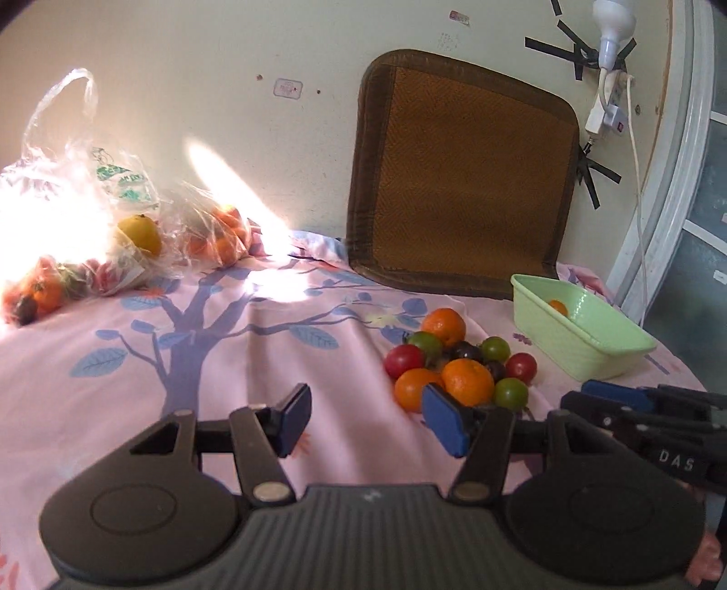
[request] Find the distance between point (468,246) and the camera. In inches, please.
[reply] 19.9 inches
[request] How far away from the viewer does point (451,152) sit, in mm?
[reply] 427 millimeters
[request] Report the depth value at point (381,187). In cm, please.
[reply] 43.8 centimeters
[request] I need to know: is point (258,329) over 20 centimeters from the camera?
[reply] yes
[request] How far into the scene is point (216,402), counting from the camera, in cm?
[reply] 18.6 centimeters
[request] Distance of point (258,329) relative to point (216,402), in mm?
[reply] 84 millimeters
